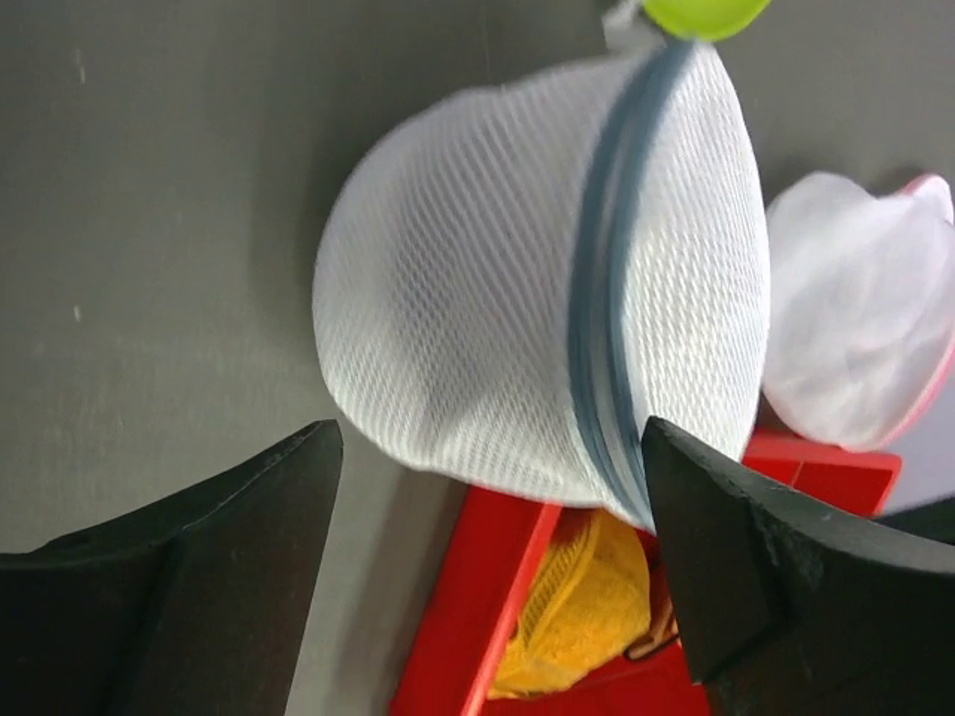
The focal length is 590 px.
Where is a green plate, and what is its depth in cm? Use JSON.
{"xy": [711, 21], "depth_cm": 31.0}
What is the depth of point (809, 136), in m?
0.412
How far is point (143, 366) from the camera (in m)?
0.237
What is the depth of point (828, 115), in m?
0.416
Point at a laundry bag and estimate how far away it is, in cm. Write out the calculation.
Location: (863, 261)
Opposite edges: (858, 451), (862, 188)
Size in the image = √((862 − 858)² + (451 − 188)²) = 263 px
Physical size ≈ 18.1 cm
Depth = focal length × physical size / size in the image = 590 × 18.1 / 263 = 40.6 cm
